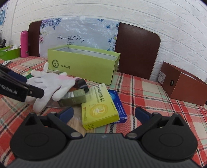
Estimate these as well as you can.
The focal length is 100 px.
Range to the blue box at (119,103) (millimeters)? Approximately 232 mm.
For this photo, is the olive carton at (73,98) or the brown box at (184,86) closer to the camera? The olive carton is the nearer one.
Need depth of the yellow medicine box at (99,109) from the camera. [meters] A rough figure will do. 0.18 m from the camera.
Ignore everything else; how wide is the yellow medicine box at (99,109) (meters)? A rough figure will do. Approximately 0.07 m.
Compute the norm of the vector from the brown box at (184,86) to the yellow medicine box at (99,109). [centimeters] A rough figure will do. Close to 34 cm.
